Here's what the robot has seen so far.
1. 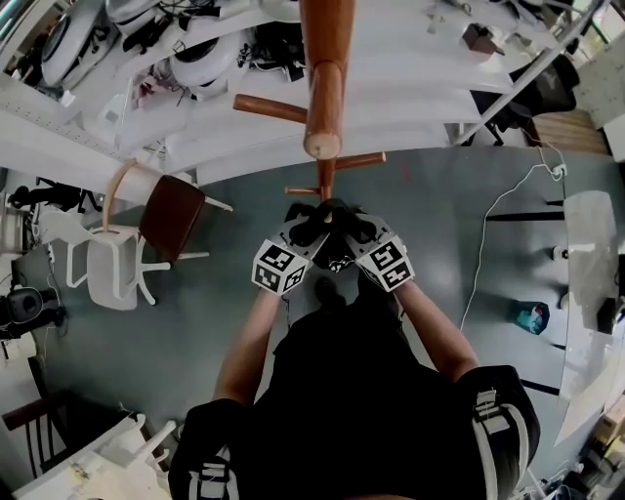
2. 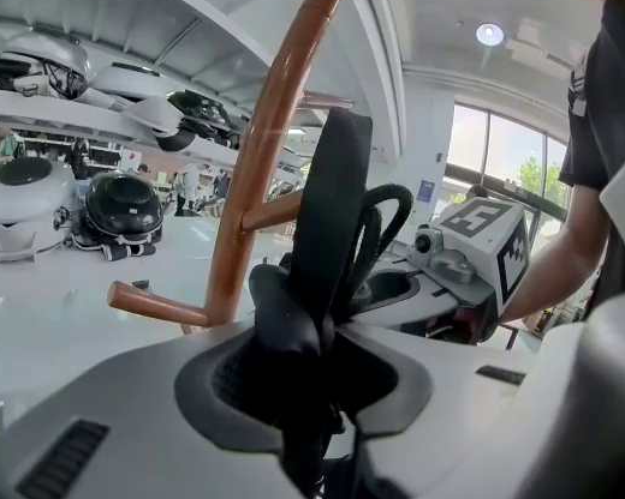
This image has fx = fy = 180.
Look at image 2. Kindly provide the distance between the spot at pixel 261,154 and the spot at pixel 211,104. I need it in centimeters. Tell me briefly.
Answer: Roughly 74.7 cm.
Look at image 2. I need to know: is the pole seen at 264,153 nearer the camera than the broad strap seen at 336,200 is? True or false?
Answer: false
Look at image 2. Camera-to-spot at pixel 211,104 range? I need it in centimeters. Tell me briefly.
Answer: 53.9 cm or so.
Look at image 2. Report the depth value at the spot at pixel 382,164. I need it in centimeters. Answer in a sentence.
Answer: The camera is 444.4 cm from the spot at pixel 382,164.
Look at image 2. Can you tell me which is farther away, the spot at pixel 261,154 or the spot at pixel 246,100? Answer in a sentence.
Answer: The spot at pixel 246,100 is further.
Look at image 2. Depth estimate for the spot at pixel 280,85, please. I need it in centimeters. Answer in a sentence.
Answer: I'd estimate 11.3 cm.
